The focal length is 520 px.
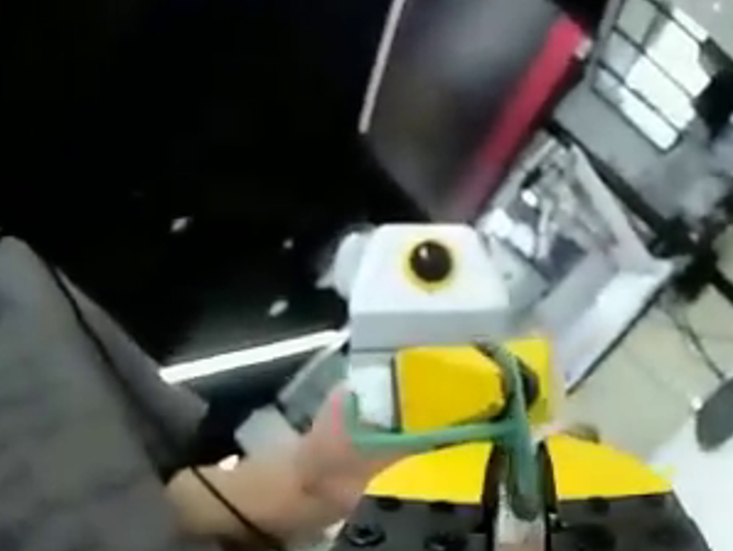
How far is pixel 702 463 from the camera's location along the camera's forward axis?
0.43 meters

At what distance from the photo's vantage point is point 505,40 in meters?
0.69

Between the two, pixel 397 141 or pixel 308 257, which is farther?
pixel 308 257

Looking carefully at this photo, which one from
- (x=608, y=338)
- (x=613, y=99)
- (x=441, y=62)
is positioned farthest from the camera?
(x=613, y=99)

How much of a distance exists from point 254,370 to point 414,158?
4808 millimetres

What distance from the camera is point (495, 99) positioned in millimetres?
780

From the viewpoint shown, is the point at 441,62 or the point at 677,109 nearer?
the point at 441,62

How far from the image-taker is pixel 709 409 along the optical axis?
0.45 m

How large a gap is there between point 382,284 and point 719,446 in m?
0.42

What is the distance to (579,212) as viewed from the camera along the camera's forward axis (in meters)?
4.46

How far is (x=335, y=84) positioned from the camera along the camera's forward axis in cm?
326.0

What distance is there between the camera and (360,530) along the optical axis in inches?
2.97

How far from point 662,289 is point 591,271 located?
3.83 m

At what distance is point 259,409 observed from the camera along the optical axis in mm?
5955

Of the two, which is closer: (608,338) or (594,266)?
(608,338)

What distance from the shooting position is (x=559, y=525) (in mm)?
72

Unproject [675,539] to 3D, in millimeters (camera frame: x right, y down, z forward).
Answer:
(42, 42, 61)

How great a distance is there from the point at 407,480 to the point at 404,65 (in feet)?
3.00

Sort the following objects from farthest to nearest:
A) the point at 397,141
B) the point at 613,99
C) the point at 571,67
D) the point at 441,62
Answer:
the point at 613,99, the point at 397,141, the point at 441,62, the point at 571,67

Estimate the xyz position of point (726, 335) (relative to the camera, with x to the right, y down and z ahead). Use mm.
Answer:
(1795, 374, 2194)

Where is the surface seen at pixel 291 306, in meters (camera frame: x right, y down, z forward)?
(-0.776, 0.322, 5.321)

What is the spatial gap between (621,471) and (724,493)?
406mm

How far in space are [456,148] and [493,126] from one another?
117 mm
